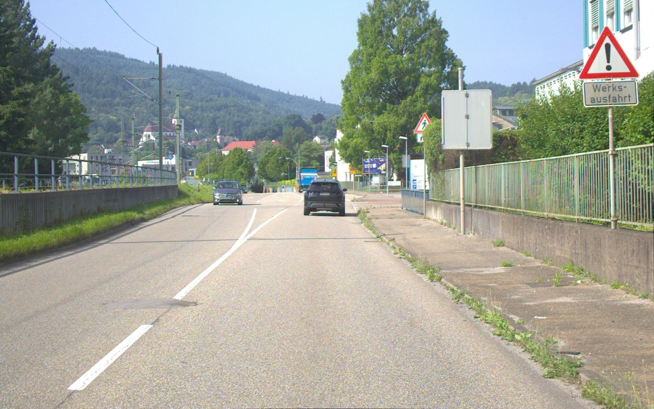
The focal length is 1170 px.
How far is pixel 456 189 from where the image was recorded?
37677 millimetres

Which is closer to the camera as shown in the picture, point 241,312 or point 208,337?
point 208,337

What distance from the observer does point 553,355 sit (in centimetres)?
991

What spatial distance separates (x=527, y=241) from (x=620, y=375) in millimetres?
14259

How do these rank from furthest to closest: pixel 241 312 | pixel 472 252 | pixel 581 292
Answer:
1. pixel 472 252
2. pixel 581 292
3. pixel 241 312

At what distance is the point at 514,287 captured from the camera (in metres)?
16.4

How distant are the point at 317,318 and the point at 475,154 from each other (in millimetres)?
17388

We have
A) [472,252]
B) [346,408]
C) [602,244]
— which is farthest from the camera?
[472,252]

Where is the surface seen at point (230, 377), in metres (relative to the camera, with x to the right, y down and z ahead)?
(-0.75, 1.40, 9.30)

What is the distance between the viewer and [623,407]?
772 cm

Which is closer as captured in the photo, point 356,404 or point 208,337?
point 356,404

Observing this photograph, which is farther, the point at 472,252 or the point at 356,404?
the point at 472,252

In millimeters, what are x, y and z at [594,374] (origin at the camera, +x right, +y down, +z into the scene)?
(2097, 1343, 9081)

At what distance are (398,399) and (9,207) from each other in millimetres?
20136

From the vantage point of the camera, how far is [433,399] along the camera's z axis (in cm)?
841

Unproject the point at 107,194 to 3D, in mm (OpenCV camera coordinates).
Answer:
(-7718, -218, 41498)

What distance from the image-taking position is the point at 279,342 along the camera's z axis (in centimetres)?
1137

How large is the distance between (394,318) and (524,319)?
1.56 meters

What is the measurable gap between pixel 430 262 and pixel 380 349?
10452 millimetres

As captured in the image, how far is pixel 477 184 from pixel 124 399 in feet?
80.9

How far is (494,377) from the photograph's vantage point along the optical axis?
30.8 ft

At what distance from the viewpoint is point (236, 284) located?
58.0 feet

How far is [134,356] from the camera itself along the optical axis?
10.4m
